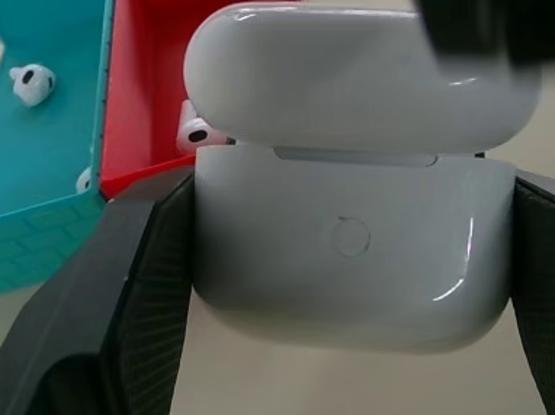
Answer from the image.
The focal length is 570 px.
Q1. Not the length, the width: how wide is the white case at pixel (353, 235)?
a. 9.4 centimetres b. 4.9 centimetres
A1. b

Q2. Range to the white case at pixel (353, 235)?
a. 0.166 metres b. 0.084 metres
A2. b

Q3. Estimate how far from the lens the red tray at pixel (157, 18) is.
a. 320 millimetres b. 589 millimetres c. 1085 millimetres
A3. a

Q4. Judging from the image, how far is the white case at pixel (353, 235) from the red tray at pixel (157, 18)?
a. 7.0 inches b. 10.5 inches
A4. b

